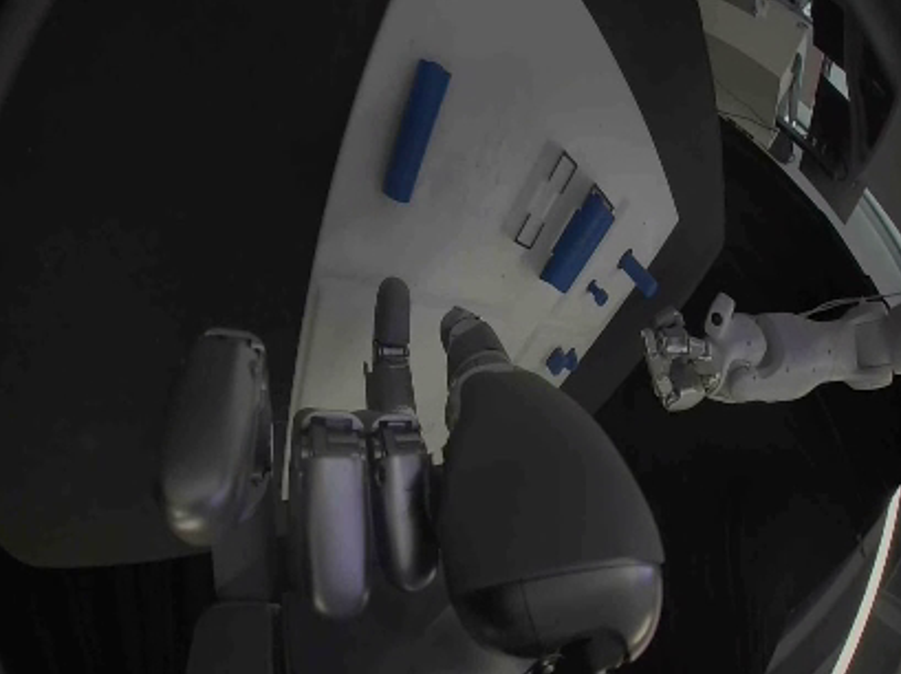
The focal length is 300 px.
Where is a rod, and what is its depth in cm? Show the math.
Location: (415, 128)
Opposite edges: (392, 197), (436, 63)
Size in pixels = √((436 − 392)² + (197 − 63)²) = 141 px
Actual size ≈ 5.1 cm
Depth = focal length × actual size / size in pixels = 300 × 5.1 / 141 = 10.9 cm
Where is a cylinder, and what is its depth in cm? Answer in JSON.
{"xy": [580, 234], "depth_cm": 17.9}
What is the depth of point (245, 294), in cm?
13.3
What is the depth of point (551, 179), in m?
0.161
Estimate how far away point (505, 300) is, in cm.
23.4
